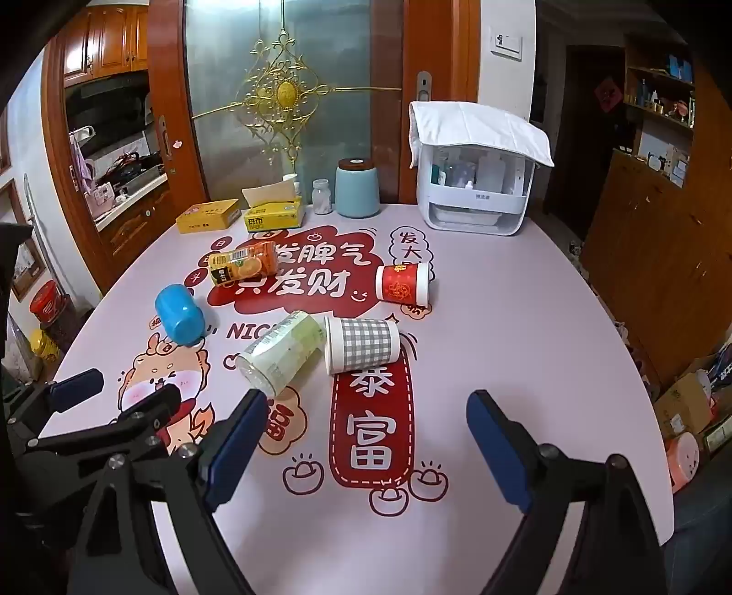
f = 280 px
Input: Estimate the camera's range to the white cloth at pixel (481, 125).
Output: The scene depth at the white cloth at pixel (481, 125) is 16.6 inches.
Input: How much distance lies between the pale blue canister at pixel (357, 187) and the flat yellow tin at pixel (208, 216), point to point?
Output: The straight-line distance between the pale blue canister at pixel (357, 187) and the flat yellow tin at pixel (208, 216) is 15.8 inches.
Input: how about pixel (163, 338), is it farther than 25 inches from the camera
Write 1 for yes and 0 for no.
Output: 0
Input: Tell me the distance between pixel (381, 402) and the white storage box at pixel (476, 182).
Output: The distance from pixel (381, 402) to the white storage box at pixel (476, 182) is 20.2 inches.
Input: How far does the flat yellow tin at pixel (208, 216) lie from the point of view of this shot?
Output: The distance between the camera and the flat yellow tin at pixel (208, 216) comes out to 24.6 inches.
Input: For this image, determine the depth of the yellow tissue pack at pixel (274, 214).
Output: Measured from the camera, the yellow tissue pack at pixel (274, 214) is 23.3 inches away.
Input: Depth reading at pixel (228, 408)?
Output: The range from the camera to pixel (228, 408) is 12.0 inches.
Input: How much distance separates the camera from the white storage box at pixel (476, 182)?
Output: From the lens, the white storage box at pixel (476, 182) is about 21.5 inches away.
